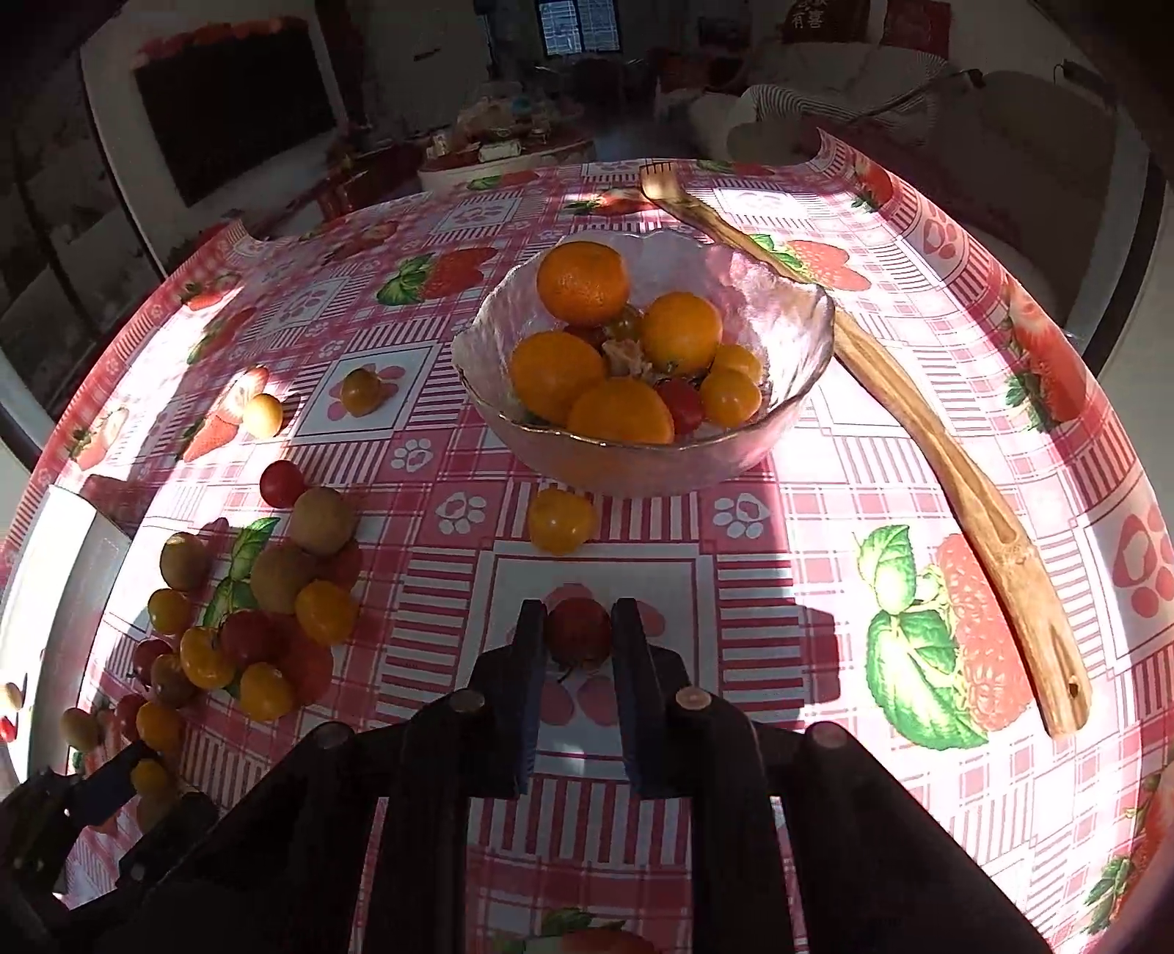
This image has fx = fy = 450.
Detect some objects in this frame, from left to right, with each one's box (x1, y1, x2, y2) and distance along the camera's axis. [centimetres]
1. yellow cherry tomato: [239, 663, 295, 721]; 11.0 cm
2. brown round fruit: [242, 393, 283, 440]; 18.9 cm
3. brown round fruit: [250, 543, 317, 614]; 12.9 cm
4. brown round fruit: [288, 487, 357, 557]; 14.1 cm
5. yellow cherry tomato: [295, 580, 359, 647]; 12.4 cm
6. brown round fruit: [340, 367, 385, 418]; 18.6 cm
7. glass bowl: [452, 229, 834, 498]; 14.4 cm
8. yellow cherry tomato: [528, 487, 597, 556]; 13.2 cm
9. yellow cherry tomato: [699, 368, 762, 428]; 14.7 cm
10. yellow cherry tomato: [710, 344, 764, 384]; 15.6 cm

